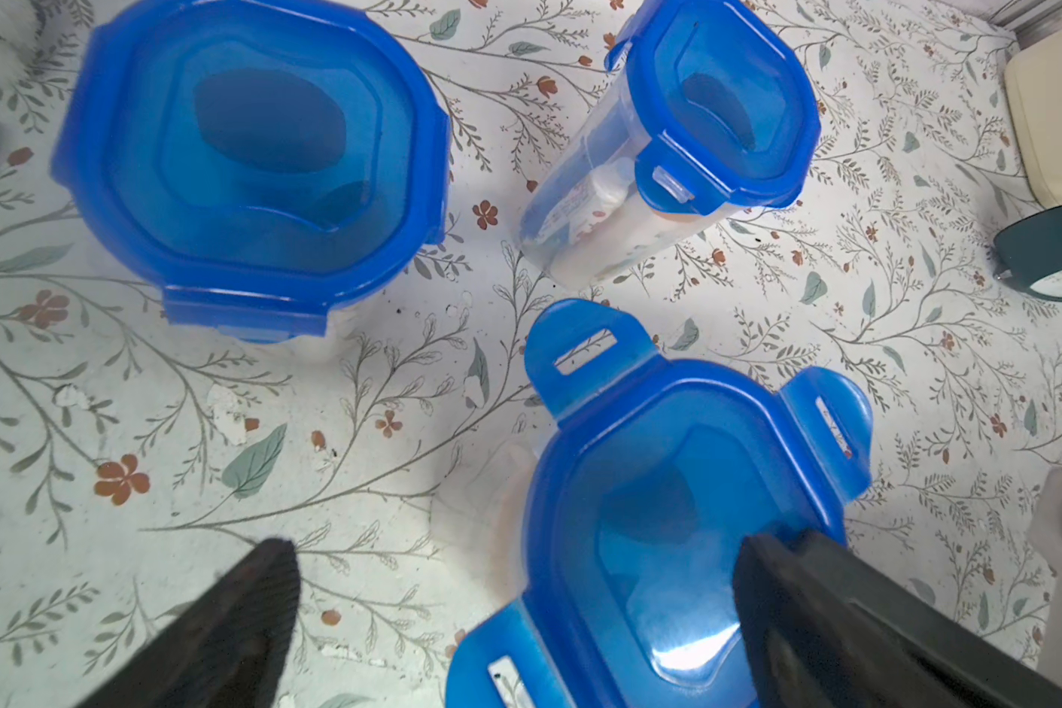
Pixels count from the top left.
Q1. How far away does the lid seen at (220, 217) sit from the point where this was shot?
[A] 209 mm
[B] 365 mm
[C] 120 mm
A1. C

Q2. Can the hand, opened 46 mm, get around the lid seen at (220, 217)?
[A] Yes
[B] No
A2. B

